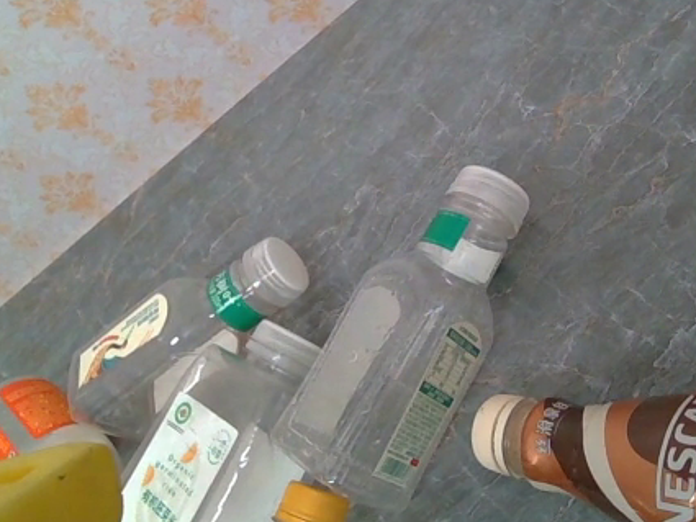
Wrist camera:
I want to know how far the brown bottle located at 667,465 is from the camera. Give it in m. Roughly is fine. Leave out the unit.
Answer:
0.20
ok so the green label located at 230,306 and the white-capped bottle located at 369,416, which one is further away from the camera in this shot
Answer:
green label
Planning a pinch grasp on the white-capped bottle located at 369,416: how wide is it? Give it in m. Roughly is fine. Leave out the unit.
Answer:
0.07
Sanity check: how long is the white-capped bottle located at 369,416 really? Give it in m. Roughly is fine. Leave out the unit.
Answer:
0.16
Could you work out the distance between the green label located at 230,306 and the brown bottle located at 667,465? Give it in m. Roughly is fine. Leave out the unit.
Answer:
0.26
